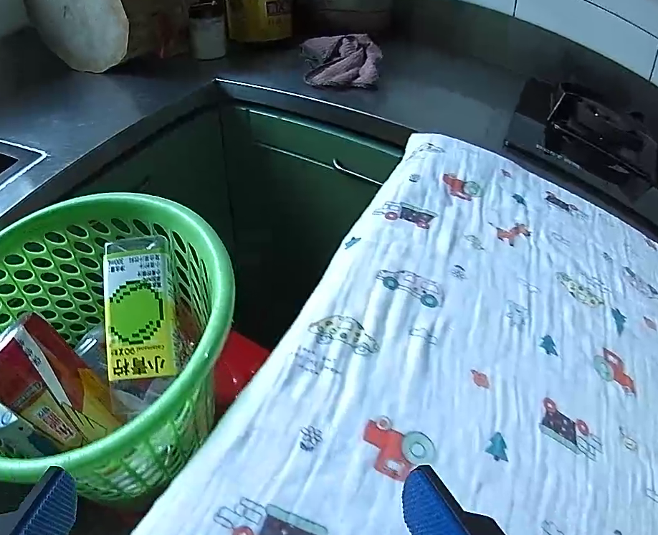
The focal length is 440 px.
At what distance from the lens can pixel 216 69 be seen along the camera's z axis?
27.03 inches

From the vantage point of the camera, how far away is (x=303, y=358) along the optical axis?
277 mm

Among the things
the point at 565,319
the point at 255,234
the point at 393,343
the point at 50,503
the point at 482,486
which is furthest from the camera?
the point at 255,234

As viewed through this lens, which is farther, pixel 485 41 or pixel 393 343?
pixel 485 41

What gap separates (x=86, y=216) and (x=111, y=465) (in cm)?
23.7

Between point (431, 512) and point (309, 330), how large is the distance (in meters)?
0.203

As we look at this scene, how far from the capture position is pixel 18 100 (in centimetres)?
64.8

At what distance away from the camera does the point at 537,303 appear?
0.336 m

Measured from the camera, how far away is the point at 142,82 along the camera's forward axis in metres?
0.650

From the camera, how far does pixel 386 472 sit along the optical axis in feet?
0.753

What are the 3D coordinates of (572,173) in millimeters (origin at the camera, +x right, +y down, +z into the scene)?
(338, -141, 533)

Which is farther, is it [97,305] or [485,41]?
[485,41]

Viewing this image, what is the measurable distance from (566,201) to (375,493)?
40.5 centimetres

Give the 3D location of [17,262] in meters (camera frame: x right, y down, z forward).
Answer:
(-0.294, -0.017, 0.348)

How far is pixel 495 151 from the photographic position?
0.547 metres

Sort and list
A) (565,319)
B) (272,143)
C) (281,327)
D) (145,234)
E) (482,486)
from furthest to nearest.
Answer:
(281,327) > (272,143) > (145,234) > (565,319) > (482,486)

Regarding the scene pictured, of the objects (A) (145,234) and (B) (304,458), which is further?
(A) (145,234)

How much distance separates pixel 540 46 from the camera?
31.79 inches

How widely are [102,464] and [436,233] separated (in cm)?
31.6

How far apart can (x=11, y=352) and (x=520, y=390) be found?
35.3 cm

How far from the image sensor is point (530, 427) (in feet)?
0.844

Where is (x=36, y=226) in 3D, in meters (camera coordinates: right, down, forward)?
(-0.270, -0.051, 0.350)

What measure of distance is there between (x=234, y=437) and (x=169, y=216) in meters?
0.206
